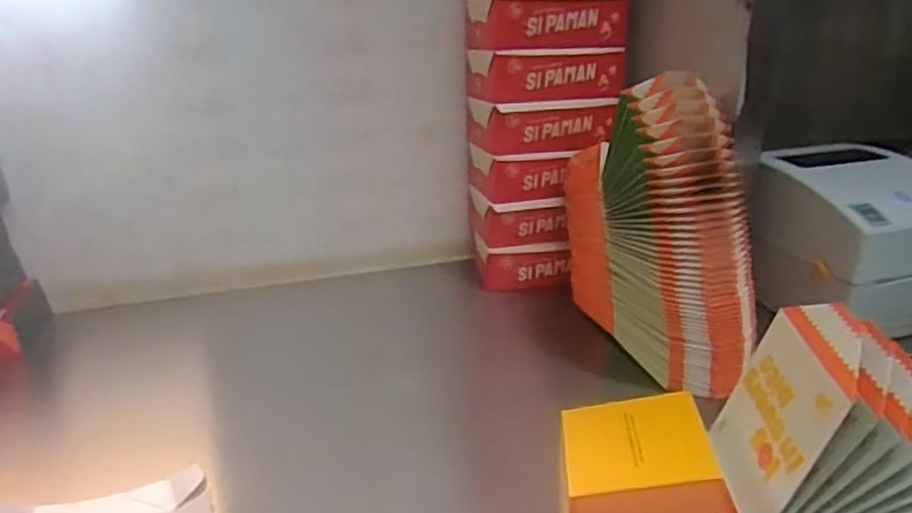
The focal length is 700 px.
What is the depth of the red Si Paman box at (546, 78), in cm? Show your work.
Edge pixels: (466, 75), (625, 72)
Physical size ~ 20.7 cm
Apparent size = sqrt((625 - 466)**2 + (75 - 72)**2) = 159 px
Distance = focal length * physical size / apparent size = 700 * 20.7 / 159 = 91.1 cm
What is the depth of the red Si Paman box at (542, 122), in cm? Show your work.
Edge pixels: (466, 125), (612, 126)
Physical size ~ 19.5 cm
Apparent size = sqrt((612 - 466)**2 + (126 - 125)**2) = 146 px
Distance = focal length * physical size / apparent size = 700 * 19.5 / 146 = 93.5 cm
